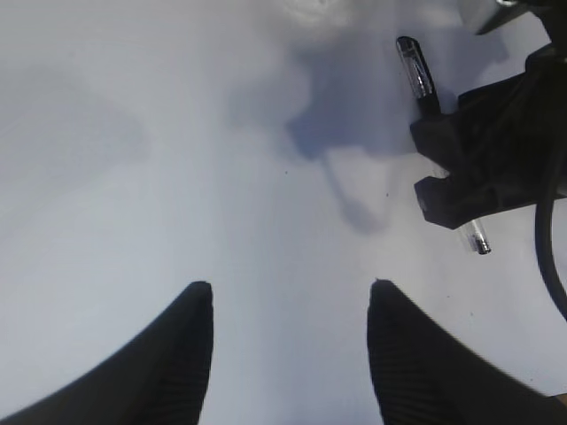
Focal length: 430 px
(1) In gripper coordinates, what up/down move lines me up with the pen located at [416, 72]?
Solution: up 4.8 cm
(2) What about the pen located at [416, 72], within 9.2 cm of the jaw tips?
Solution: no
